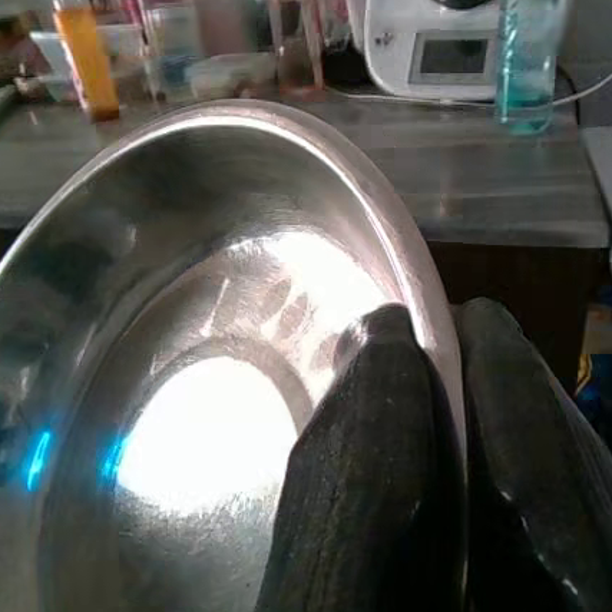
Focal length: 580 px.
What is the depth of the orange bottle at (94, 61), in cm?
77.8
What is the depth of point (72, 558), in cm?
15.7
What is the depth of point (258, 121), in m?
0.122
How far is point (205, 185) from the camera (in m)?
0.148
